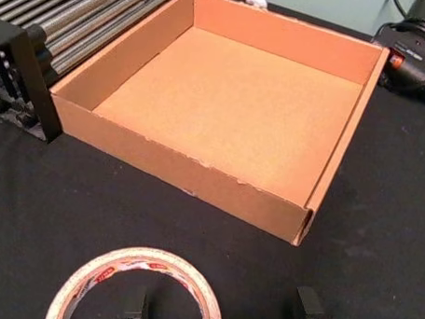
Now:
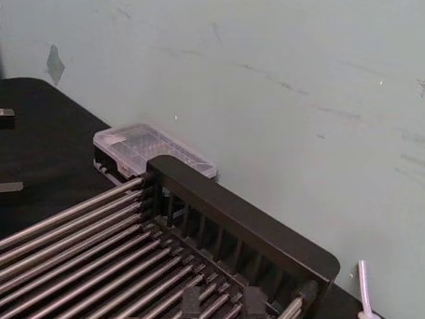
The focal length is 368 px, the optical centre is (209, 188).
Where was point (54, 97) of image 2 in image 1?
out of view
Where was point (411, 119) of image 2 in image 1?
out of view
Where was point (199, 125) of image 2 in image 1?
out of view
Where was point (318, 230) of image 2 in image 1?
out of view
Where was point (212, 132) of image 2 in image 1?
out of view
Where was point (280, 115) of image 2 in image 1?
out of view
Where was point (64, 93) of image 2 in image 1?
out of view
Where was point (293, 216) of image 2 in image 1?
out of view
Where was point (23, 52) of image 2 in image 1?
out of view
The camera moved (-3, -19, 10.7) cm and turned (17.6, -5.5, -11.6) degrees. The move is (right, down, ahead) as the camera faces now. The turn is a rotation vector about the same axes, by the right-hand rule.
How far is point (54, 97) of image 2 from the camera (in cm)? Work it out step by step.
Match in image 1: out of view, so can't triangulate
Estimated depth ≈ 71.5 cm
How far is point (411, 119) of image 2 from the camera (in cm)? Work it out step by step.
Match in image 1: out of view, so can't triangulate
Estimated depth ≈ 29.4 cm
